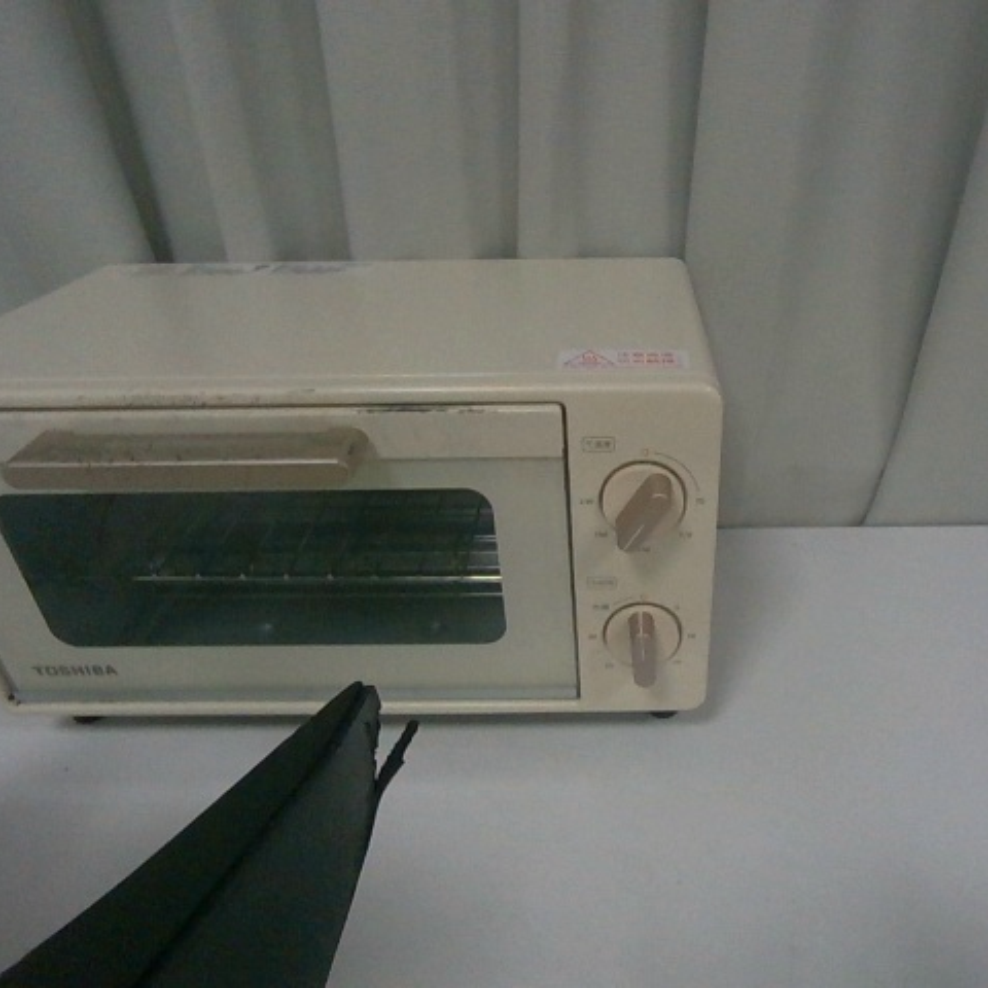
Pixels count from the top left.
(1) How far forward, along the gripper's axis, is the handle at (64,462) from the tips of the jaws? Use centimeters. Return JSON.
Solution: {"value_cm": 19.8}
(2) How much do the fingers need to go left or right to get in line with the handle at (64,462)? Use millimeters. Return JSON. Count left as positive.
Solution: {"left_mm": 216}
